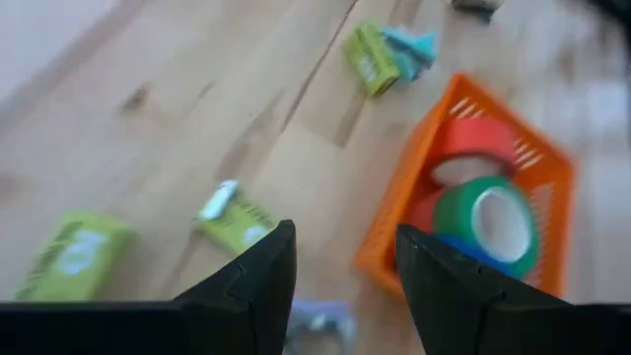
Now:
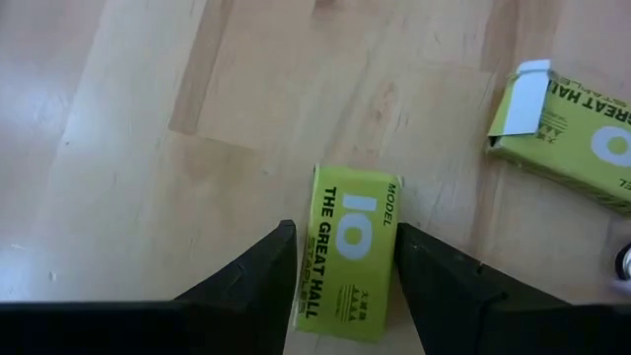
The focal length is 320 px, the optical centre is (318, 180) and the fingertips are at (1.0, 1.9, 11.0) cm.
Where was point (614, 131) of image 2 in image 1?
[257, 230]
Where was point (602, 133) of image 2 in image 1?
[251, 230]
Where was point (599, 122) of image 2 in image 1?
[252, 224]
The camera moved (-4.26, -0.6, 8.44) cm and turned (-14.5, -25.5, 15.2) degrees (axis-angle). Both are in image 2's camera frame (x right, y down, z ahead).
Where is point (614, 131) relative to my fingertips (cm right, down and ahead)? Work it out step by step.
Same point in image 1: (257, 230)
Lens distortion: small
Corrected for the turn = (257, 230) rotated by (14.5, 25.5, -15.2) degrees = (406, 143)
Shift in x = 406 − 614 = -208 px
Pixels from centre = 406 − 318 = 88 px
Depth = (focal length × move right − pixels from centre × move ahead) ÷ shift = (320 × (-4.26) − 88 × 8.44) ÷ (-208) = (-1363.2 − 742.72) ÷ (-208) = -2105.92 ÷ (-208) = 10.1 cm
Right of the camera ≈ 9.5 cm
Down from the camera ≈ -1.6 cm
Offset = (right, down, depth) − fingertips = (9.5, -1.6, 10.1) − (1.0, 1.9, 11.0) = (8.5, -3.5, -0.9) cm
Would the fingertips close on that exact spot? no
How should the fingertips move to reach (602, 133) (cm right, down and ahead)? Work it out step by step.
Same point in image 1: (251, 230)
Lens distortion: small
Corrected for the turn = (251, 230) rotated by (14.5, 25.5, -15.2) degrees = (400, 145)
Shift in x = 400 − 602 = -202 px
Pixels from centre = 400 − 318 = 82 px
Depth = (focal length × move right − pixels from centre × move ahead) ÷ shift = (320 × (-4.26) − 82 × 8.44) ÷ (-202) = (-1363.2 − 692.08) ÷ (-202) = -2055.28 ÷ (-202) = 10.2 cm
Right of the camera = (x − centre x) × depth ÷ focal length = (602 − 318) × 10.2 ÷ 320 = 9.1 cm
Down from the camera = (y − centre y) × depth ÷ focal length = (133 − 180) × 10.2 ÷ 320 = -1.5 cm
Offset = (right, down, depth) − fingertips = (9.1, -1.5, 10.2) − (1.0, 1.9, 11.0) = (8.1, -3.4, -0.8) cm
Would the fingertips close on that exact spot? no
